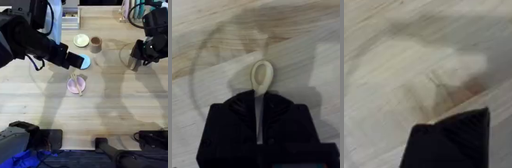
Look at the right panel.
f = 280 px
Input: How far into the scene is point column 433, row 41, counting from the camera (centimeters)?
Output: Close to 29.9 cm.
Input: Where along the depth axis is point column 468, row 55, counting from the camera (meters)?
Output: Its depth is about 0.295 m.
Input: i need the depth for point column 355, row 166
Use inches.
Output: Roughly 12.6 in.
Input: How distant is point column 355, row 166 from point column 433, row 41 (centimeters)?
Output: My estimate is 15.4 cm.
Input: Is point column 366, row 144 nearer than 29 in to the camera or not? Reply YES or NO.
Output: YES
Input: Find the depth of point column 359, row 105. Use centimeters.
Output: Point column 359, row 105 sits about 31.4 cm away.
